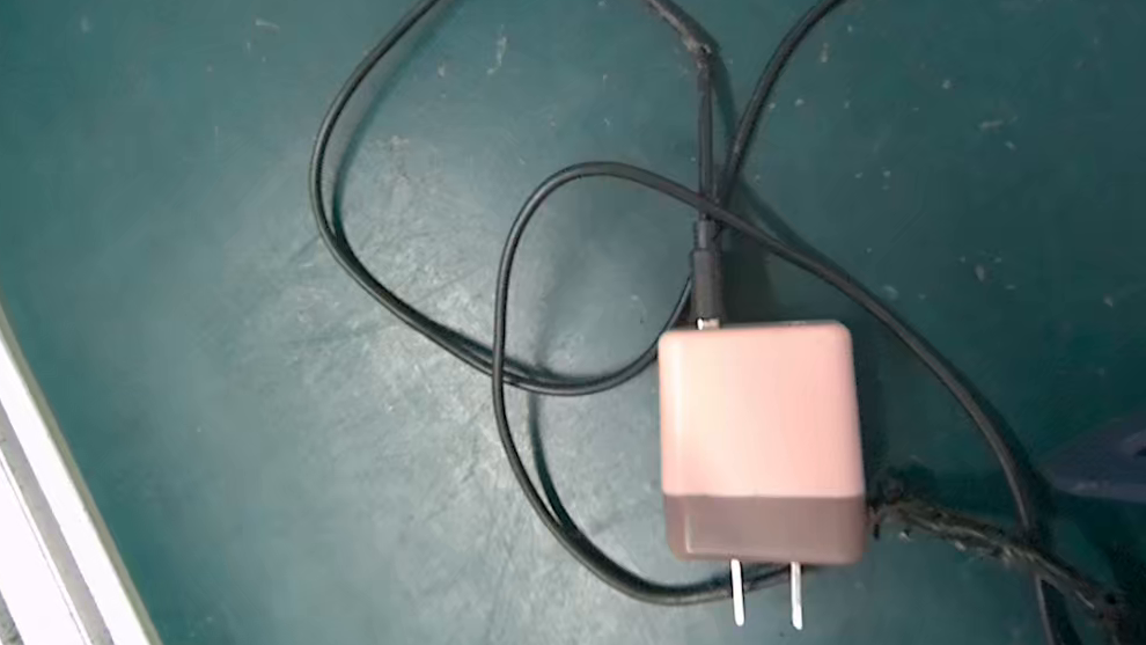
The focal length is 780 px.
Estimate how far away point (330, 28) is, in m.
0.216
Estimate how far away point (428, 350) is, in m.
0.207
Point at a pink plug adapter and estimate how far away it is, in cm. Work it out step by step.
Pixel: (754, 387)
Edge pixels: (662, 480), (863, 467)
Span in pixels = sqrt((863 - 662)^2 + (480 - 467)^2) = 201 px
Real span ≈ 4.1 cm
Depth = focal length * real span / span in pixels = 780 * 4.1 / 201 = 15.9 cm
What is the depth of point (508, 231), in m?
0.202
